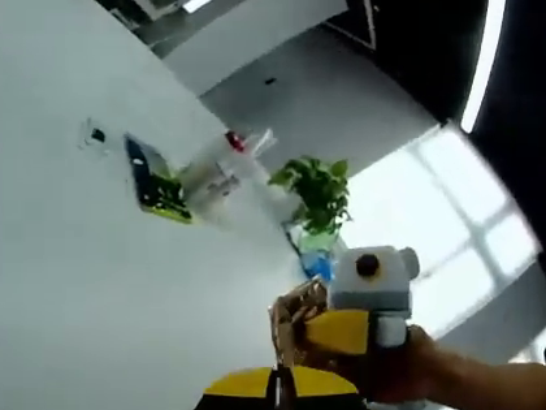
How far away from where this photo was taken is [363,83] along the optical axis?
3.006 metres

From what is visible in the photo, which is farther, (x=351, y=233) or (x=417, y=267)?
(x=351, y=233)

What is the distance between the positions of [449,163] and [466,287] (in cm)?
124.8

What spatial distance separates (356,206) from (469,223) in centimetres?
116.4

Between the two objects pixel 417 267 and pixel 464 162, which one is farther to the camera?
pixel 464 162

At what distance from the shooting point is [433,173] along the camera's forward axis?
2431 millimetres

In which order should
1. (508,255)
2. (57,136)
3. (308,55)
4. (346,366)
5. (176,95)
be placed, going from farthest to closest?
(308,55) > (508,255) > (176,95) > (57,136) > (346,366)

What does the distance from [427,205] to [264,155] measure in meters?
1.792

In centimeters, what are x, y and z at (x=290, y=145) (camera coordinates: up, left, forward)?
(66.4, -19.0, 300.2)

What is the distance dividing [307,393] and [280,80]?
12.210 feet

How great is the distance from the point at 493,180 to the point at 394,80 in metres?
1.642

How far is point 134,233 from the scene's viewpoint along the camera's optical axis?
0.287m

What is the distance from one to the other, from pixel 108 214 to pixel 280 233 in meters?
0.801

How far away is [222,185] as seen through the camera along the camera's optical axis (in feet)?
1.571

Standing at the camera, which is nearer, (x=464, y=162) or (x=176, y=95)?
(x=176, y=95)

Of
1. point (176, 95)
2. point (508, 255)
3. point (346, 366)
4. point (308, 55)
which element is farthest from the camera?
point (308, 55)

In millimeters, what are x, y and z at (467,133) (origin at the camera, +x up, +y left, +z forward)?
(873, -2121, 2430)

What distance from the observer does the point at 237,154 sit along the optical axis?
0.456m

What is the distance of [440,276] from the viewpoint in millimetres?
2107

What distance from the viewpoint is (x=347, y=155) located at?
276.8cm

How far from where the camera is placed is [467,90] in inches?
88.52

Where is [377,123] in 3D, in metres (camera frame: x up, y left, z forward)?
(0.925, -1.130, 2.788)

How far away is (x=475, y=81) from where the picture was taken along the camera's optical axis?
160.0 centimetres
